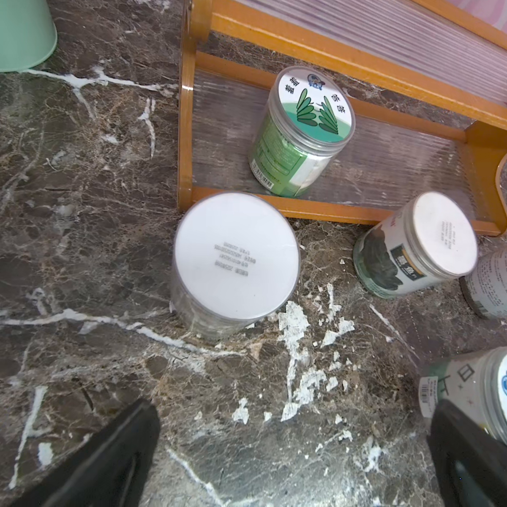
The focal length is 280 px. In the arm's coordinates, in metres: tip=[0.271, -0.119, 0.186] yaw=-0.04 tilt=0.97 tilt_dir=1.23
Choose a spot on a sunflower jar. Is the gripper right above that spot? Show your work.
Sunflower jar: at (505, 386)
Where the gripper would land: (210, 402)
Error right in the picture ≈ 0.199 m
Error up in the picture ≈ 0.010 m
Picture right, in the arm's axes = (cos(yaw), sin(yaw)) = (cos(-0.04), sin(-0.04)) = (0.999, -0.040)
Picture up, in the arm's axes = (-sin(yaw), cos(yaw)) = (0.040, 0.999)
Move = error right × picture right + error up × picture up = 0.199 × (0.999, -0.040) + 0.010 × (0.040, 0.999) = (0.199, 0.002) m
New position = tip + move = (0.271, -0.119) + (0.199, 0.002) = (0.470, -0.117) m
Distance to move = √(0.199² + 0.002²) = 0.199 m
Lined up (within 0.02 m)? 0.199 ≥ 0.02, so no
